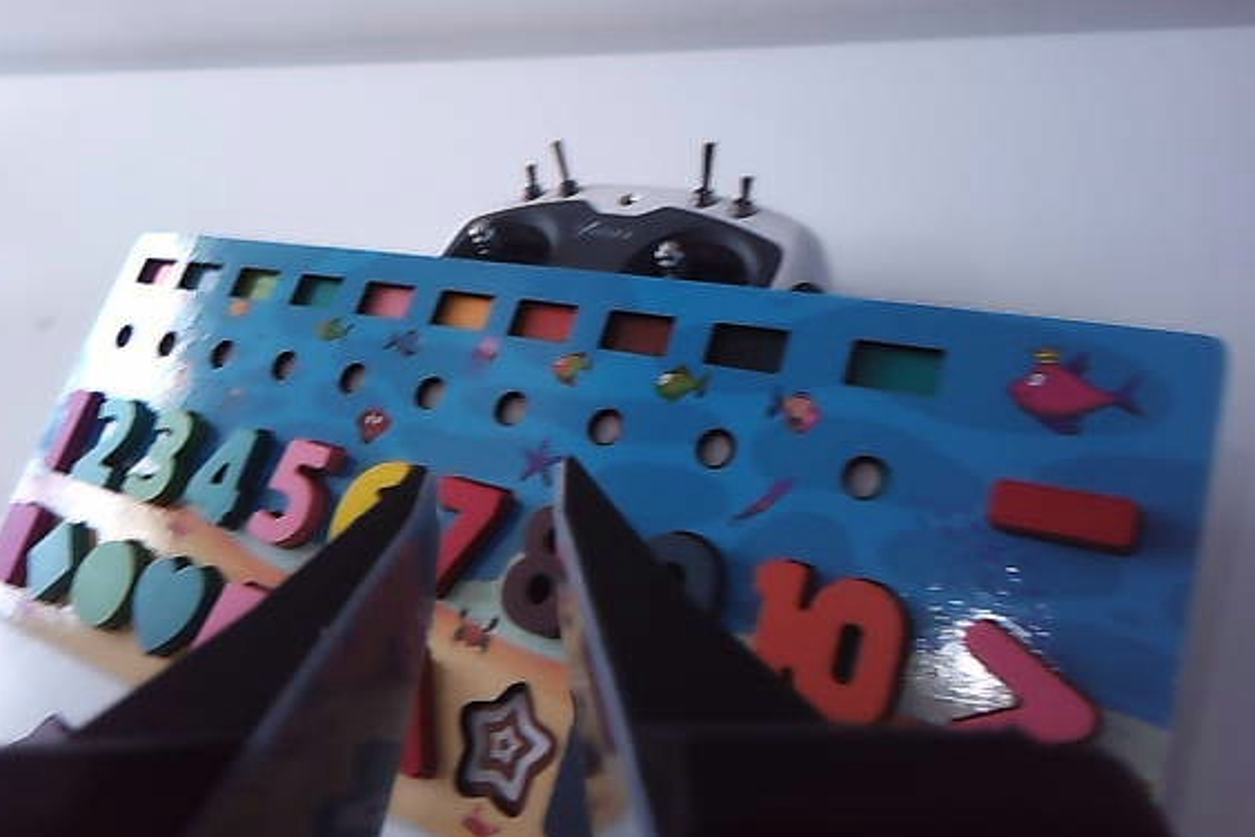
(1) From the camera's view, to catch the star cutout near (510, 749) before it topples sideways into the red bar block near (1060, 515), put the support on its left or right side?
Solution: right
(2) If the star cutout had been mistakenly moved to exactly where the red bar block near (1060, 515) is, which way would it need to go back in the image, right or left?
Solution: left
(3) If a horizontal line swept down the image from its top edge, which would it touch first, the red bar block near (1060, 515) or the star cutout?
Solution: the red bar block
